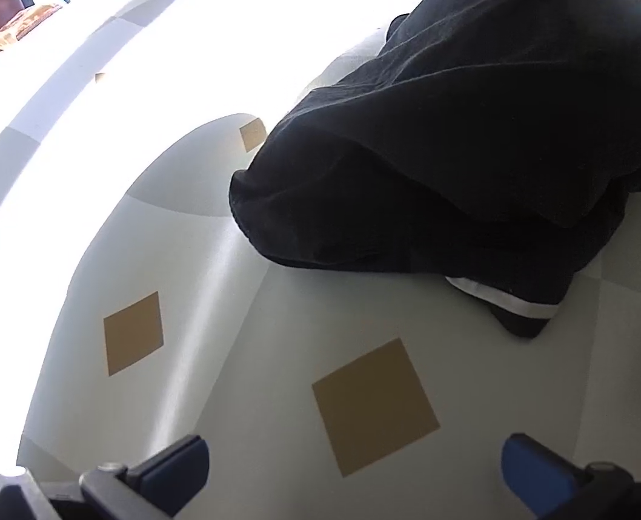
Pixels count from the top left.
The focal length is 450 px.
The point at (216, 134) vs the point at (398, 480), which is nearer the lens?
The point at (398, 480).

Find how much deeper the point at (318, 242) is than the point at (538, 263) in this image. Measure in centimeters.
Approx. 2.7 centimetres.

What distance is the point at (278, 367) from the camera at (centimeters)?
Approx. 19.3 centimetres.

How far does the point at (332, 408) lie from the point of view of this shot (centimeters)?
Approx. 17.9 centimetres.

How far does the point at (298, 286) lie from the point of view of this shot (centimeters)?
Approx. 21.5 centimetres.

